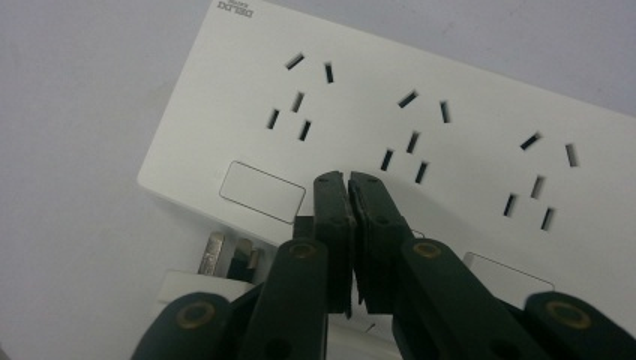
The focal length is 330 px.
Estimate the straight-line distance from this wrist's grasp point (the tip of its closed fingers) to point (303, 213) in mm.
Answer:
15

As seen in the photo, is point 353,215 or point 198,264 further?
point 198,264

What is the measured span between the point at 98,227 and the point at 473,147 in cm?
16.3

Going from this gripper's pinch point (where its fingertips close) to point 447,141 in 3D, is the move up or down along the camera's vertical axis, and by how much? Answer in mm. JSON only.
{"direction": "up", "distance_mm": 20}

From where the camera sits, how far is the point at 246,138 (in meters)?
0.121

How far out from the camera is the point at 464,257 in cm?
10.9

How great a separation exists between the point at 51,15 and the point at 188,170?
124 mm

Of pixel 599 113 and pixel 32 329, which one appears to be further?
pixel 32 329

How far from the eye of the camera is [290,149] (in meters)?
0.119

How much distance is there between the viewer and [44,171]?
6.10 inches

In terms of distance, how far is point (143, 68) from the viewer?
0.510ft

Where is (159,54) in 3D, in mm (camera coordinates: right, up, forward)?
(-76, 60, 155)

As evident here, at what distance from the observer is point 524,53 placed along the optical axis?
0.137m

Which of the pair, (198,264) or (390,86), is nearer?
(390,86)

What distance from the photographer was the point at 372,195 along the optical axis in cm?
8.3

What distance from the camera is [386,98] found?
0.385 ft

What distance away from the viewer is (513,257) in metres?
0.108

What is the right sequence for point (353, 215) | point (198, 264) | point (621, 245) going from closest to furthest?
point (353, 215), point (621, 245), point (198, 264)

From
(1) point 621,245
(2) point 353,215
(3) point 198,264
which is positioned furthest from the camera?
(3) point 198,264

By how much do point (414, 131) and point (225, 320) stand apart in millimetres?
89

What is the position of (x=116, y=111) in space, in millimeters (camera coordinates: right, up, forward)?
(-96, 32, 155)

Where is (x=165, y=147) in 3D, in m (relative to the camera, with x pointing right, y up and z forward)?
(-0.058, 0.012, 0.124)

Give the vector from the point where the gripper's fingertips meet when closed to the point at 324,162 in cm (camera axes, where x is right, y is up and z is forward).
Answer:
(-0.6, 1.3, 0.5)

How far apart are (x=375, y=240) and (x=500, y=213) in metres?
0.062

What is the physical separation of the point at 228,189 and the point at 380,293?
0.069 metres

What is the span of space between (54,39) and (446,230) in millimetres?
203

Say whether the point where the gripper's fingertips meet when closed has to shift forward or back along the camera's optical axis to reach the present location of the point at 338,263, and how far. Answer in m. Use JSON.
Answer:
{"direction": "back", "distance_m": 0.038}
